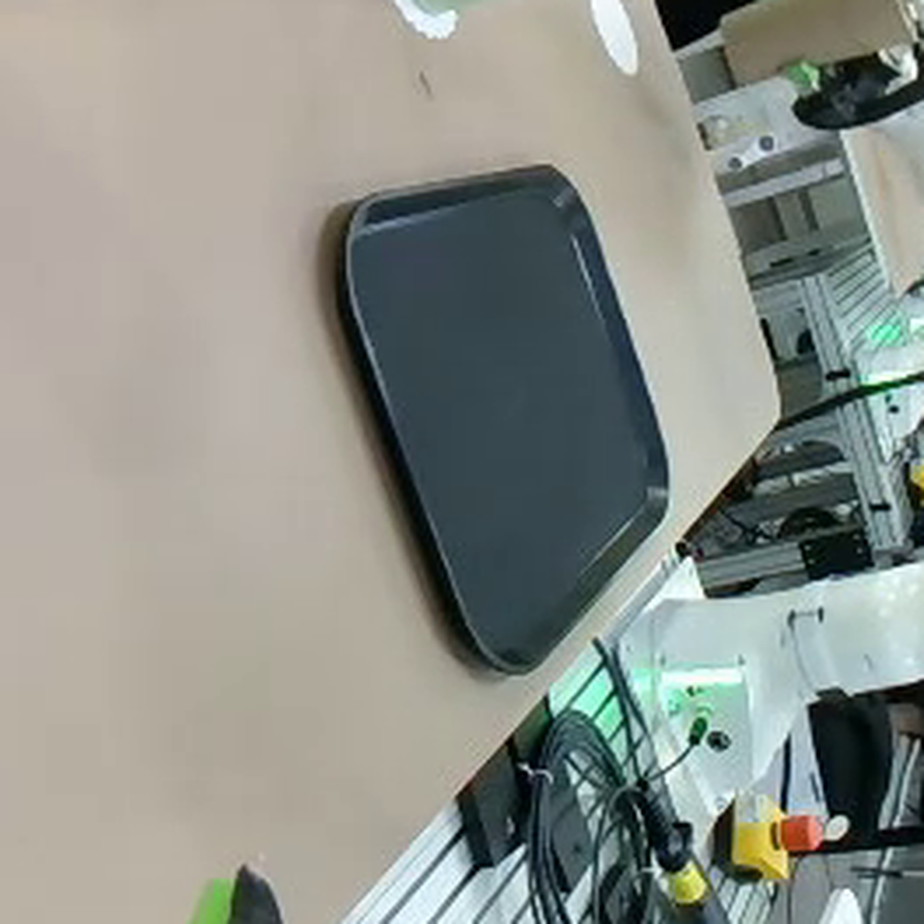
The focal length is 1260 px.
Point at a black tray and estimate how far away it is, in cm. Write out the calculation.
Position in the image: (474, 285)
Edges: (440, 186), (582, 614)
Size in pixels = √((582 − 440)² + (614 − 186)²) = 451 px
Actual size ≈ 26.7 cm
Distance from the camera = focal length × actual size / size in pixels = 1260 × 26.7 / 451 = 74.6 cm
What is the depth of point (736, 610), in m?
1.205
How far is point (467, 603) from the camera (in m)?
0.624
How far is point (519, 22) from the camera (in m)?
0.893
